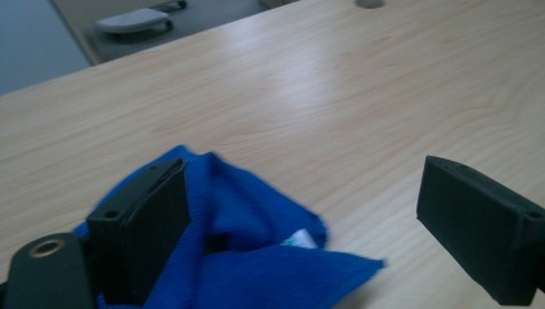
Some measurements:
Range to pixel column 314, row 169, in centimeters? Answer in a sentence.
From where the picture was taken, pixel column 314, row 169 is about 23.5 centimeters away.

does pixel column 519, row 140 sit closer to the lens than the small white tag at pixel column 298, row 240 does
no

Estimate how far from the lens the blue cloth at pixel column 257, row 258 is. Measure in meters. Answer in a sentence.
The z-distance from the camera to the blue cloth at pixel column 257, row 258 is 0.162 meters.

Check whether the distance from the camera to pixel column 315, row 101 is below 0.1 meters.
no

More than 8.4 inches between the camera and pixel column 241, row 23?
yes

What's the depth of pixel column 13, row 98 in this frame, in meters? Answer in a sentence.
Pixel column 13, row 98 is at a depth of 0.339 meters.

